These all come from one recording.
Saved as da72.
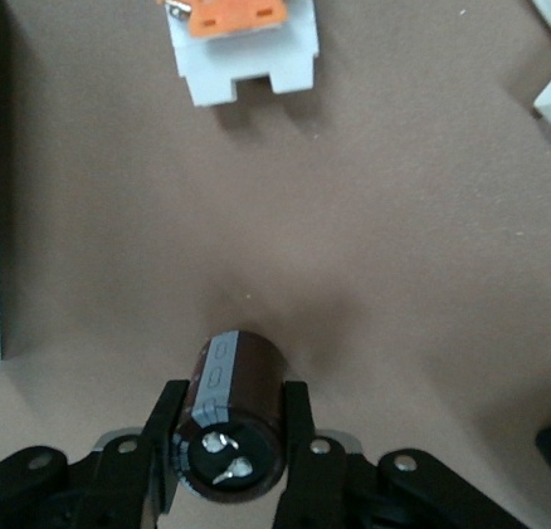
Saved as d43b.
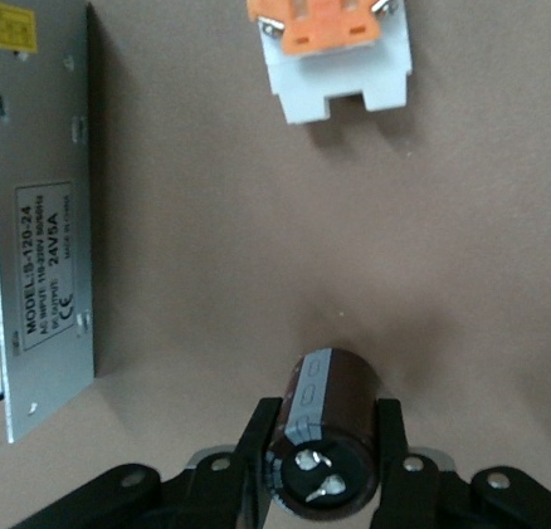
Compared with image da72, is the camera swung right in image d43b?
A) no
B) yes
A)
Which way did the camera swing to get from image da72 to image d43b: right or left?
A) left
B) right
A)
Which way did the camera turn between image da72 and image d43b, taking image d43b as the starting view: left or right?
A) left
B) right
B)
